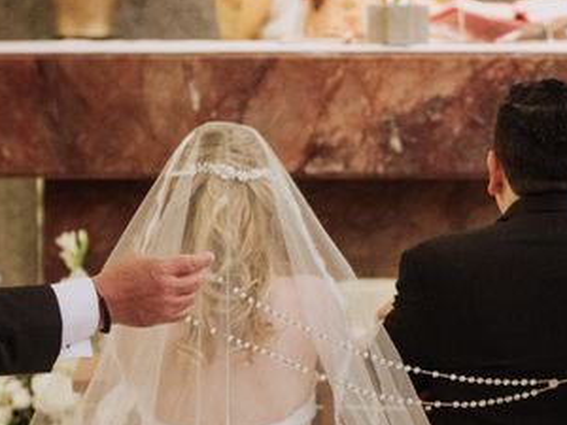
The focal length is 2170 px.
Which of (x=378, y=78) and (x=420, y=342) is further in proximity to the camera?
(x=378, y=78)

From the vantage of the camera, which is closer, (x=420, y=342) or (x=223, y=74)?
(x=420, y=342)

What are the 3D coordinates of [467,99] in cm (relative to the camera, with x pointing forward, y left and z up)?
(587, -50, 31)

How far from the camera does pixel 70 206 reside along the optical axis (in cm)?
662

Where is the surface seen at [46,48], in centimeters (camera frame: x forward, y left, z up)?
(610, 66, 46)

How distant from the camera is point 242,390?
12.3ft

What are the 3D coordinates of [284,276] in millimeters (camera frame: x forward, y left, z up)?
(3779, -2, -112)

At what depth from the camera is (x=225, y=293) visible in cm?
371

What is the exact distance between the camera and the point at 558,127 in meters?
3.59

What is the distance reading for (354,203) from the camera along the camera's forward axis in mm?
6658

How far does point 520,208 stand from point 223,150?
54 centimetres

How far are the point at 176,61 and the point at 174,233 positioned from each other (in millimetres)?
2204

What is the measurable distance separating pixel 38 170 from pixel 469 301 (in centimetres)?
261

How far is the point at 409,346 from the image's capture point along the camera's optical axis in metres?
3.66

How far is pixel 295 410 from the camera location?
3781mm

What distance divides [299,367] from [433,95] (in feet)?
7.32

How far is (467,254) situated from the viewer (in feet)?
11.7

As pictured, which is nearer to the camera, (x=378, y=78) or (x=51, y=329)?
(x=51, y=329)

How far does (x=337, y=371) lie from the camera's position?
3.76 m

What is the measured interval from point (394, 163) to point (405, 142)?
65 millimetres

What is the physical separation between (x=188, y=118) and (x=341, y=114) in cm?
42
